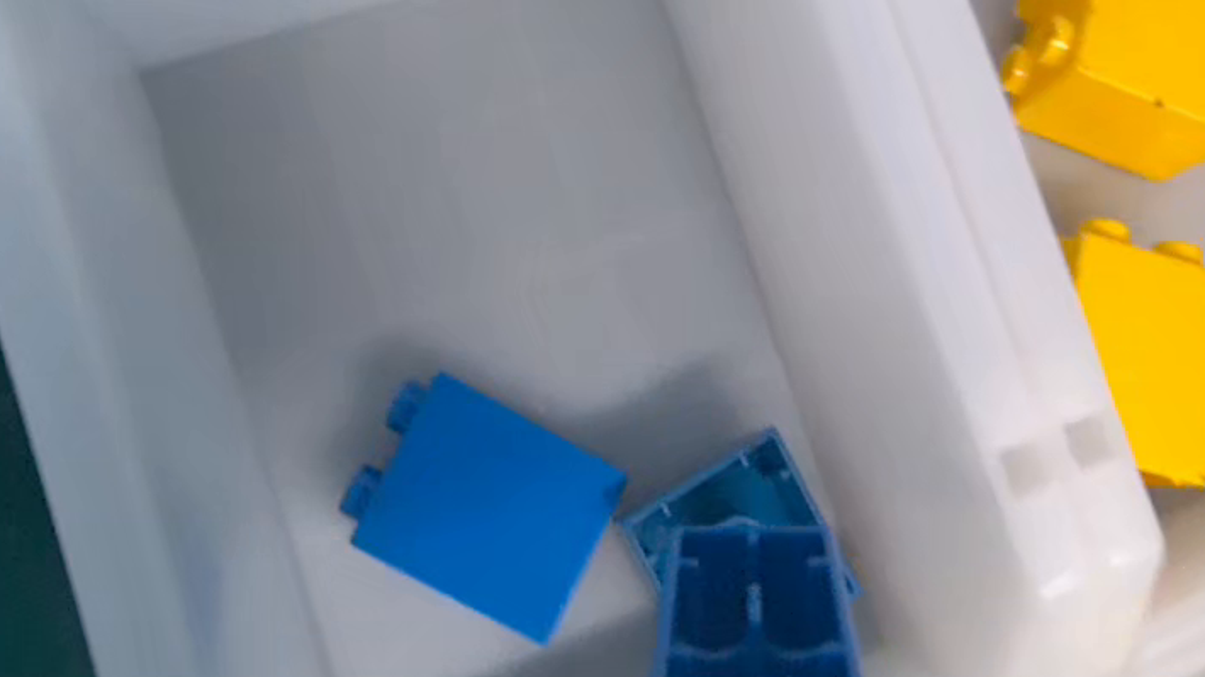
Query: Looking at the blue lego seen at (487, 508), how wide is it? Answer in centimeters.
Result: Roughly 3.8 centimeters
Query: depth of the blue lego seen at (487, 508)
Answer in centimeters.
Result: Roughly 19.9 centimeters
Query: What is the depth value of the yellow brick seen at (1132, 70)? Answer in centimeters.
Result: Roughly 21.9 centimeters
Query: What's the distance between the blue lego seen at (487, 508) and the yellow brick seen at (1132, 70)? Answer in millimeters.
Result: Roughly 142 millimeters
